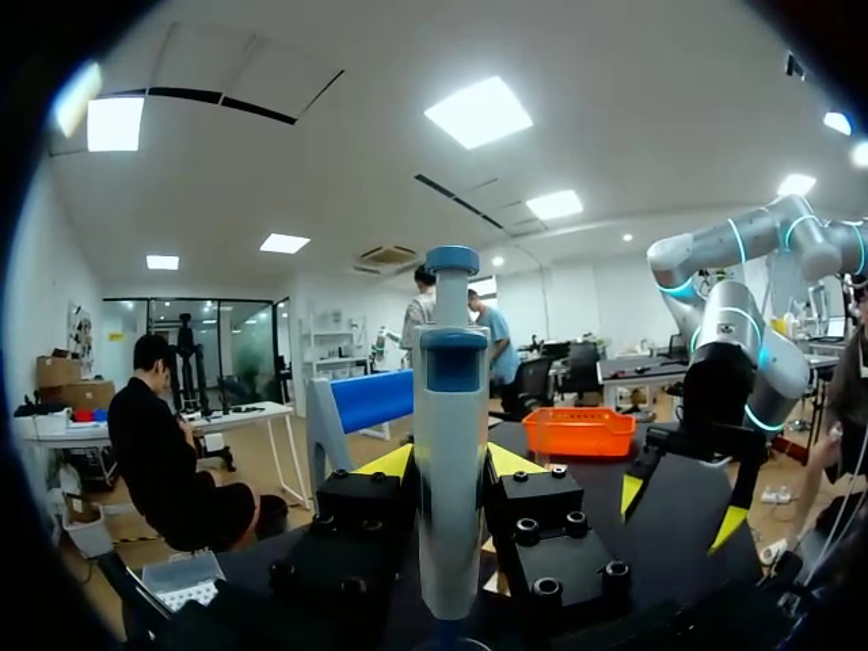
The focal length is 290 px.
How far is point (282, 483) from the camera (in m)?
1.783
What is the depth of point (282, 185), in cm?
206.5
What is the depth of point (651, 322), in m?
4.306
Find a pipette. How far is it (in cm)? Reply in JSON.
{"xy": [450, 449], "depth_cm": 7.1}
